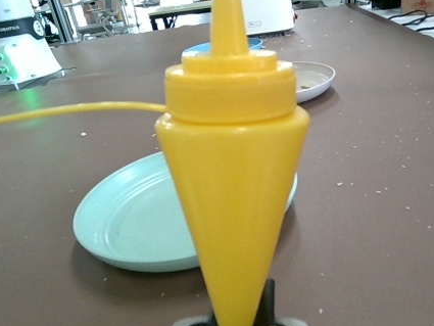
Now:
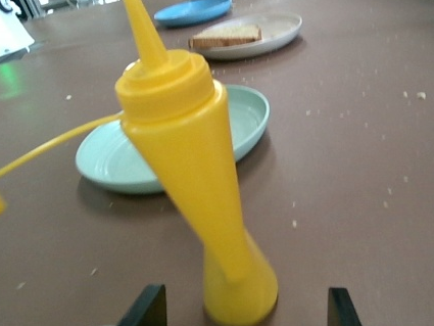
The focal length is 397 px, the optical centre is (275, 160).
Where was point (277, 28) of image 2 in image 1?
[308, 78]
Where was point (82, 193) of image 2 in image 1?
[76, 258]
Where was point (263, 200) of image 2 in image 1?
[284, 299]
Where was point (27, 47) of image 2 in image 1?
[53, 73]
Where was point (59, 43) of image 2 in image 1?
[86, 72]
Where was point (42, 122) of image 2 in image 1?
[51, 160]
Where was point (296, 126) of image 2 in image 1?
[326, 199]
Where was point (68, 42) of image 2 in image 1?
[95, 71]
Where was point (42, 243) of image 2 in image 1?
[19, 323]
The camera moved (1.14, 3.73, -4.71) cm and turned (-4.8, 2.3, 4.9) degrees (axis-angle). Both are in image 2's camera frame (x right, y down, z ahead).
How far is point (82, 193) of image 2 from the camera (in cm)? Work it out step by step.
Match in image 1: (76, 258)
Lens distortion: small
Corrected for the turn = (76, 258) rotated by (4.8, -2.3, -4.9) degrees = (67, 242)
Shift in y = 242 − 193 = 49 px
Pixels from centre = 242 − 160 = 82 px
Depth = (focal length × move down − pixels from centre × move ahead) / shift = (397 × 3.73 − 82 × (-4.71)) / 49 = (1480.81 − (-386.22)) / 49 = 1867.03 / 49 = 38.1 cm
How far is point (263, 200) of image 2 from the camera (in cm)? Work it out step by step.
Match in image 1: (284, 299)
Lens distortion: small
Corrected for the turn = (284, 299) rotated by (4.8, -2.3, -4.9) degrees = (278, 262)
Shift in y = 262 − 200 = 62 px
Pixels from centre = 262 − 160 = 102 px
Depth = (focal length × move down − pixels from centre × move ahead) / shift = (397 × 3.73 − 102 × (-4.71)) / 62 = (1480.81 − (-480.42)) / 62 = 1961.23 / 62 = 31.6 cm
